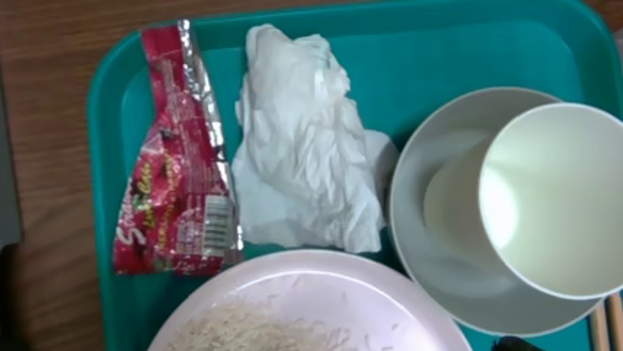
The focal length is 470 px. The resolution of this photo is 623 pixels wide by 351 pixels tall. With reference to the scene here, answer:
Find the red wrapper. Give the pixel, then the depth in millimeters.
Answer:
[173,156], 253 millimeters

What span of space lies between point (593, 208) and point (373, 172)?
3.94 inches

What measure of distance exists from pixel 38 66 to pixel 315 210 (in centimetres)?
18.2

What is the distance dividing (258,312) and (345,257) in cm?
5.7

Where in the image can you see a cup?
[566, 201]

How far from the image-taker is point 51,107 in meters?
0.261

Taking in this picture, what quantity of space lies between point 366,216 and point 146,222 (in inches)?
4.56

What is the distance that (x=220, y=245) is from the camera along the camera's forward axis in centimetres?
25.2

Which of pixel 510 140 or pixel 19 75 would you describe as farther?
pixel 19 75

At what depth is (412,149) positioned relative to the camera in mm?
236

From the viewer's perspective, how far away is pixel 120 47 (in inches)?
9.85

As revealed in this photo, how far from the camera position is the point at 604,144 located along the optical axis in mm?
206

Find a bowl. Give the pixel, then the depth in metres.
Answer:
[453, 274], 0.260 metres

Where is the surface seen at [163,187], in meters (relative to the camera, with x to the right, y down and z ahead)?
(-0.081, 0.006, 0.252)

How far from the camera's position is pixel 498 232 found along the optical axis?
0.277 meters

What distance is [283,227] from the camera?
26.2 cm

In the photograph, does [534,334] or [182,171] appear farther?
[182,171]

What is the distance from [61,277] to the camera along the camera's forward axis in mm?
251

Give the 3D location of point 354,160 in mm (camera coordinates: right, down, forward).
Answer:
(21, -7, 240)

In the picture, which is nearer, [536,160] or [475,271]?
[536,160]
